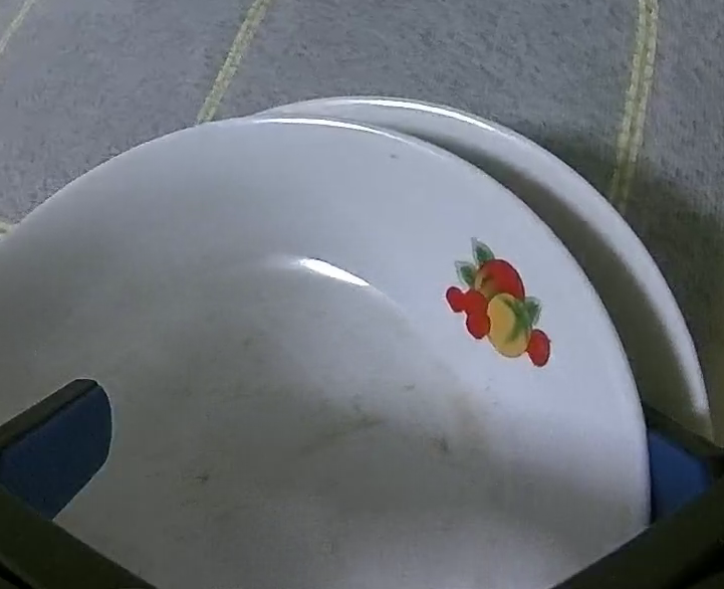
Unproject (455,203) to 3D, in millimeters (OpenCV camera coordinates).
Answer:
(18, -18, 145)

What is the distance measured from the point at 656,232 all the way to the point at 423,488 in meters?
0.093

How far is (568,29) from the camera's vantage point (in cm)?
21.8

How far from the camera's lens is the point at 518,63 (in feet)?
0.722

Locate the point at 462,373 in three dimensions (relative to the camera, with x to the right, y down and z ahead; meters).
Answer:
(0.020, 0.016, 0.152)

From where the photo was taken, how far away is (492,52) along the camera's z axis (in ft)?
0.738

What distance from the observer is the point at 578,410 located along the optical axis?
4.93 inches

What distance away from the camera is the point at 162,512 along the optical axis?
16.6 cm

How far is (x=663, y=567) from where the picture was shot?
0.215ft

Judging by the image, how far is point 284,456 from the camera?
0.164 m

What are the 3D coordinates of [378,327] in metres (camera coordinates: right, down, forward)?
(0.003, 0.007, 0.163)

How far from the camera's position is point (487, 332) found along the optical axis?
0.145 m

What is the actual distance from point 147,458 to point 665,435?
0.386 feet

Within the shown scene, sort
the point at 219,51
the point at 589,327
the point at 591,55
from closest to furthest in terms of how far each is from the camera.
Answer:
the point at 589,327, the point at 591,55, the point at 219,51

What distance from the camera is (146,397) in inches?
6.93

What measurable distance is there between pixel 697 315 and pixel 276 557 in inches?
4.59

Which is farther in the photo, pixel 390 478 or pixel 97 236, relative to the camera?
pixel 97 236

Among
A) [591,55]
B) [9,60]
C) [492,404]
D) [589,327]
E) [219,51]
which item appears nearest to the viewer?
[589,327]

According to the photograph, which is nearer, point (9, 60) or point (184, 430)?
point (184, 430)

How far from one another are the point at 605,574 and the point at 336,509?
9.6 centimetres

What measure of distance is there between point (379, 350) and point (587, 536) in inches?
2.52

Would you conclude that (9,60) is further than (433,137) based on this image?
Yes

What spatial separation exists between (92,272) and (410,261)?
7.9 cm
